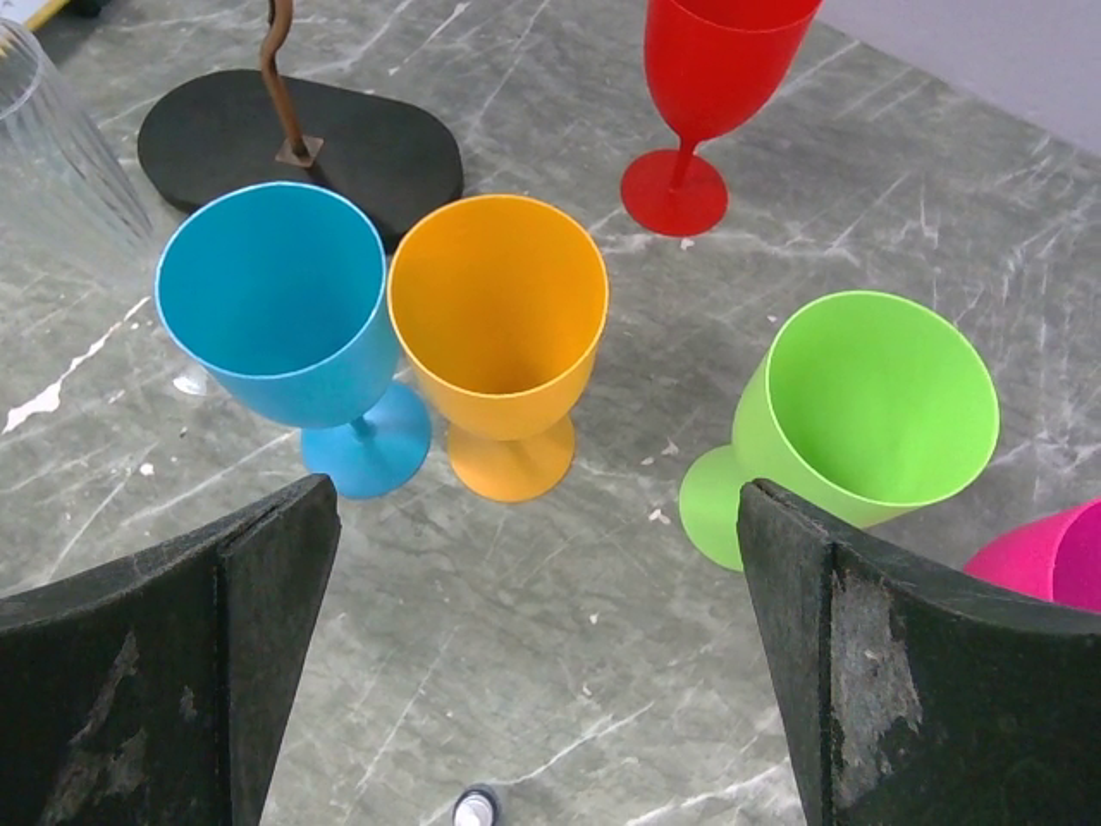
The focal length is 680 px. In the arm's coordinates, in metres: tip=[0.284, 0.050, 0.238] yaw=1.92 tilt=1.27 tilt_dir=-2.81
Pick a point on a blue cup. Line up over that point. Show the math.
Blue cup: pixel (269, 293)
Going straight down, the gripper lands at: (542, 603)
Offset right in the picture ≈ -0.123 m
Offset up in the picture ≈ 0.119 m
Picture right, in the arm's axes = (cos(yaw), sin(yaw)) = (cos(1.92), sin(1.92)) = (-0.342, 0.940)
Picture up, in the arm's axes = (-sin(yaw), cos(yaw)) = (-0.940, -0.342)
Move = offset right × picture right + offset up × picture up = -0.123 × (-0.342, 0.940) + 0.119 × (-0.940, -0.342) = (-0.070, -0.156) m
New position = tip + move = (0.284, 0.050) + (-0.070, -0.156) = (0.214, -0.106) m
Distance to move = √((-0.070)² + (-0.156)²) = 0.171 m
Lined up to begin with (within 0.02 m)? 0.171 ≥ 0.02, so no
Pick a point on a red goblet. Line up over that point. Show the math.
Red goblet: pixel (719, 55)
Going straight down, the gripper lands at: (542, 603)
Offset right in the picture ≈ 0.080 m
Offset up in the picture ≈ 0.234 m
Picture right, in the arm's axes = (cos(yaw), sin(yaw)) = (cos(1.92), sin(1.92)) = (-0.342, 0.940)
Picture up, in the arm's axes = (-sin(yaw), cos(yaw)) = (-0.940, -0.342)
Move = offset right × picture right + offset up × picture up = 0.080 × (-0.342, 0.940) + 0.234 × (-0.940, -0.342) = (-0.247, -0.005) m
New position = tip + move = (0.284, 0.050) + (-0.247, -0.005) = (0.037, 0.045) m
Distance to move = √((-0.247)² + (-0.005)²) = 0.247 m
Lined up to begin with (within 0.02 m)? 0.247 ≥ 0.02, so no
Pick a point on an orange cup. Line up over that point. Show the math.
Orange cup: pixel (499, 279)
Going straight down, the gripper lands at: (542, 603)
Offset right in the picture ≈ -0.022 m
Offset up in the picture ≈ 0.125 m
Picture right, in the arm's axes = (cos(yaw), sin(yaw)) = (cos(1.92), sin(1.92)) = (-0.342, 0.940)
Picture up, in the arm's axes = (-sin(yaw), cos(yaw)) = (-0.940, -0.342)
Move = offset right × picture right + offset up × picture up = -0.022 × (-0.342, 0.940) + 0.125 × (-0.940, -0.342) = (-0.110, -0.063) m
New position = tip + move = (0.284, 0.050) + (-0.110, -0.063) = (0.174, -0.013) m
Distance to move = √((-0.110)² + (-0.063)²) = 0.127 m
Lined up to begin with (within 0.02 m)? 0.127 ≥ 0.02, so no
